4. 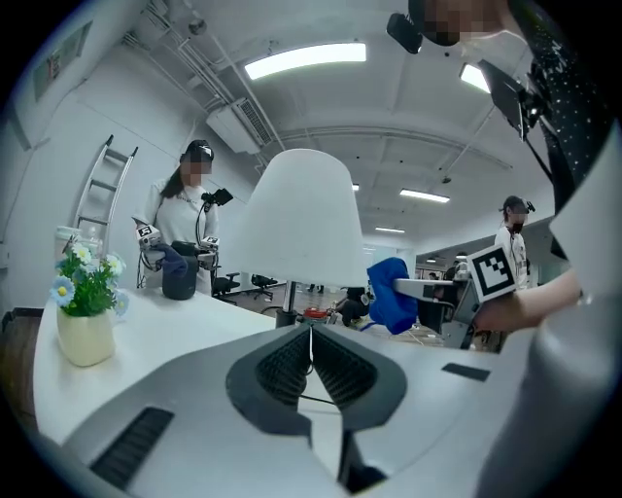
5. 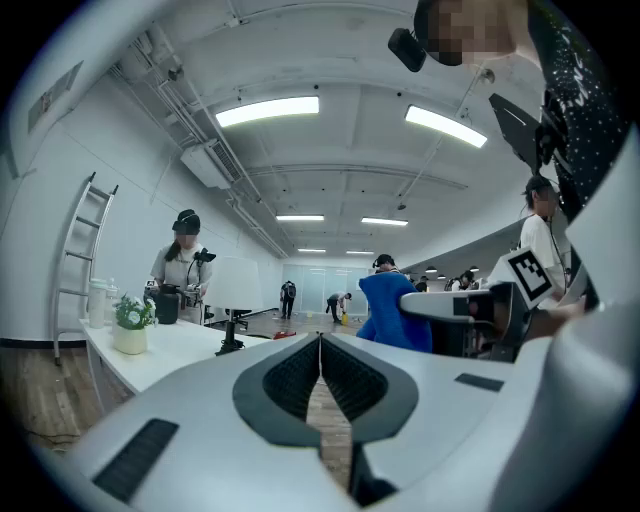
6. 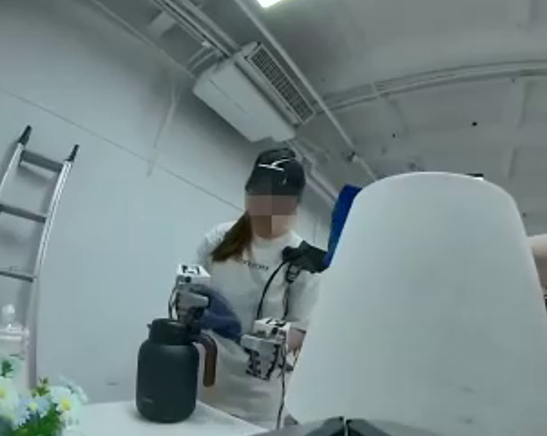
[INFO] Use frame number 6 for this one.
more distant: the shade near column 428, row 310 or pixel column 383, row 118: Pixel column 383, row 118.
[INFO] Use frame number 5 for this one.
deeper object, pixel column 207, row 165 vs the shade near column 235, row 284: Pixel column 207, row 165.
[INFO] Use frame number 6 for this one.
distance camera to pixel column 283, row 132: 2.94 metres.
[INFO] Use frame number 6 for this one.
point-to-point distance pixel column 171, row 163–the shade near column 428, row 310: 2.77 metres.
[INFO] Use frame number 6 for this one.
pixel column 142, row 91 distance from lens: 2.41 metres.
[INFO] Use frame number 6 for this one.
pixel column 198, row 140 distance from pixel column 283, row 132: 0.85 metres.
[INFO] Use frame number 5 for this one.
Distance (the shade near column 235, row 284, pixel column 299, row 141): 2.82 metres.
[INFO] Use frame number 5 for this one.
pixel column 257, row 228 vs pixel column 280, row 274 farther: Pixel column 280, row 274.
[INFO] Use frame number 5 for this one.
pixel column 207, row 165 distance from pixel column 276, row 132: 1.29 metres.
